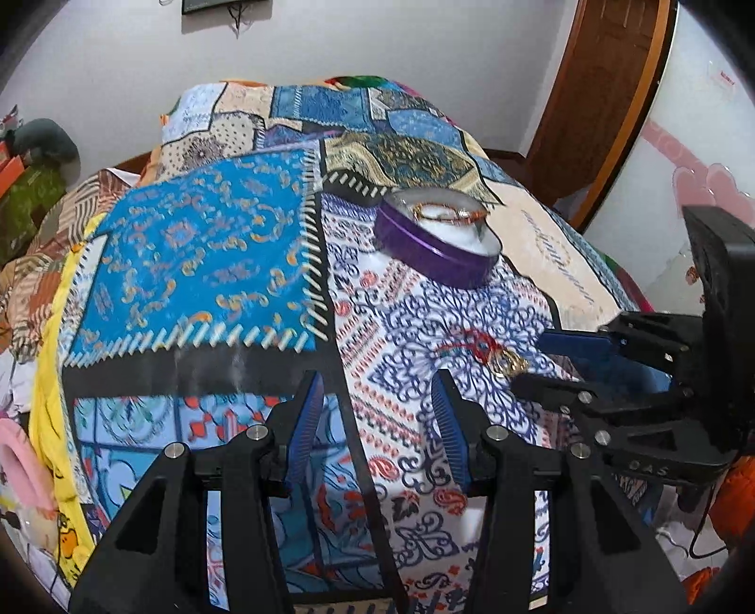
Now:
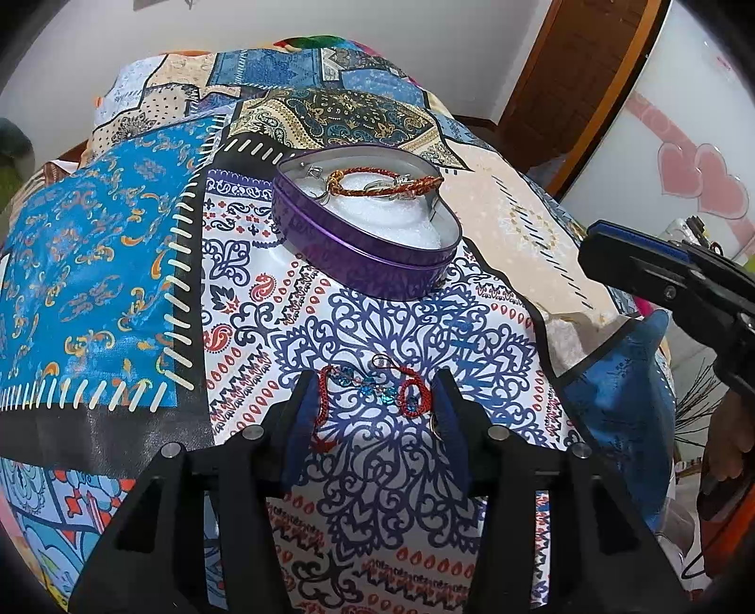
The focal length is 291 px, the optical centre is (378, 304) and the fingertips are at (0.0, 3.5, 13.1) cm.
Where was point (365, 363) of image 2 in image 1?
[447, 321]
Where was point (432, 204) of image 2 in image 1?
[482, 229]
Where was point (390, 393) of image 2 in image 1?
[463, 340]
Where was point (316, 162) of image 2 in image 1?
[402, 196]
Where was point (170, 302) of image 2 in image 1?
[307, 281]
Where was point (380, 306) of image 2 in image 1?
[451, 291]
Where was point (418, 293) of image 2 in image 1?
[474, 286]
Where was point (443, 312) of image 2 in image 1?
[491, 297]
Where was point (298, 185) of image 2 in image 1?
[399, 210]
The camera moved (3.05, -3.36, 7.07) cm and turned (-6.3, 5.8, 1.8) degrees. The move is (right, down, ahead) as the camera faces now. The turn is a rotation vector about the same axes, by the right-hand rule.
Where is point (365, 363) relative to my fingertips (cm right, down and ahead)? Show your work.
In image 1: (447, 321)
Lens distortion: small
Corrected for the turn = (447, 321) rotated by (6.3, -5.8, -1.8) degrees = (416, 287)
Parallax in y = 287 − 363 = -76 px
Pixels from centre = 287 − 304 = -17 px
Depth = (focal length × move down − pixels from centre × move ahead) / parallax = (291 × (-3.36) − (-17) × 7.07) / (-76) = (-977.76 − (-120.19)) / (-76) = -857.57 / (-76) = 11.3 cm
Right of the camera = (x − centre x) × depth / focal length = (365 − 378) × 11.3 / 291 = -0.5 cm
Down from the camera = (y − centre y) × depth / focal length = (363 − 304) × 11.3 / 291 = 2.3 cm
Offset = (right, down, depth) − fingertips = (-0.5, 2.3, 11.3) − (0.0, 3.5, 13.1) = (-0.5, -1.2, -1.8) cm
Is that point where the fingertips would close? maybe
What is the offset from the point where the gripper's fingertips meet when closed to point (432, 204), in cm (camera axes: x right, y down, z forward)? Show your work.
In image 1: (482, 229)
Lens distortion: too large to triangulate
Estimated depth ≈ 14.8 cm
Right of the camera ≈ 2.9 cm
Down from the camera ≈ -5.4 cm
Offset = (right, down, depth) − fingertips = (2.9, -5.4, 14.8) − (0.0, 3.5, 13.1) = (2.9, -8.9, 1.7) cm
Is that point where the fingertips would close? no
